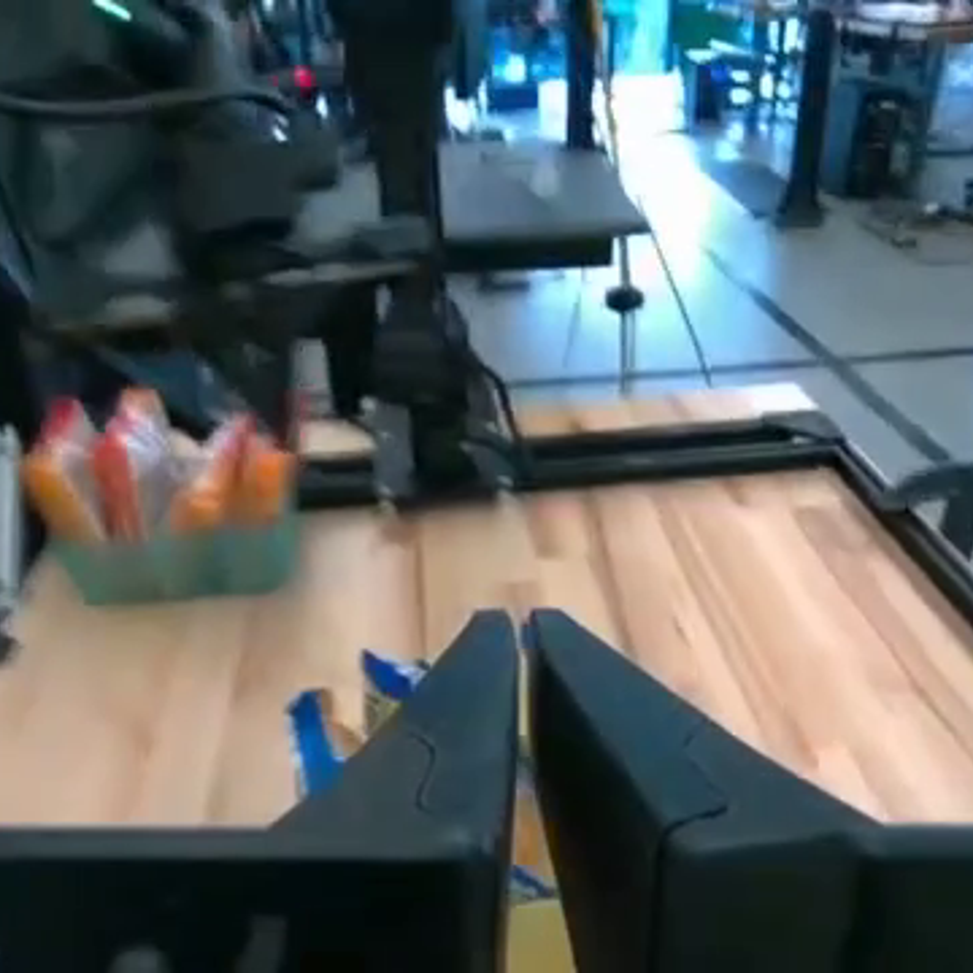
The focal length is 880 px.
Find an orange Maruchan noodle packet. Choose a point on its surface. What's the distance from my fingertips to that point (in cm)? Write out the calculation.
Where the fingertips would meet: pixel (527, 643), depth ≈ 10.9 cm
Orange Maruchan noodle packet: pixel (58, 460), depth ≈ 65.0 cm
Ahead = object depth − fingertip depth = 65.0 − 10.9 = 54.1 cm
Right of the fingertips ≈ -29.7 cm
Down from the fingertips ≈ -4.3 cm
Distance = √(ahead² + right² + down²) = √(54.1² + (-29.7)² + (-4.3)²) = 61.9 cm
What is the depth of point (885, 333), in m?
3.26
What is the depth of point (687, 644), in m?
0.63
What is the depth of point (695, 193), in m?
5.12
